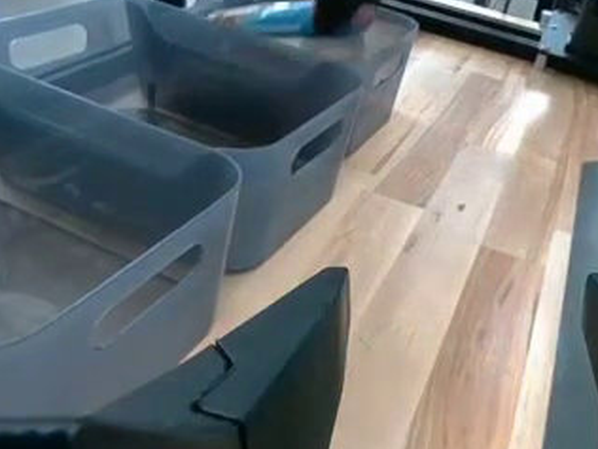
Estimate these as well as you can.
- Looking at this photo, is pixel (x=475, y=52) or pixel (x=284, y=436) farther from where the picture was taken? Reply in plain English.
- Pixel (x=475, y=52), by depth.
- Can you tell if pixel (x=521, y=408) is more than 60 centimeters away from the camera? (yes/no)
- no
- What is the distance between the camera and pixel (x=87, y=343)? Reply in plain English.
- I'd say 22.6 centimeters.
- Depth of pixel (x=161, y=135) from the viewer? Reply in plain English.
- Roughly 30.0 centimeters from the viewpoint.
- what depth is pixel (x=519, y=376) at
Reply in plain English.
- Approximately 29.2 centimeters.
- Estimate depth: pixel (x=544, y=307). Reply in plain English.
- It's roughly 33.3 centimeters from the lens.
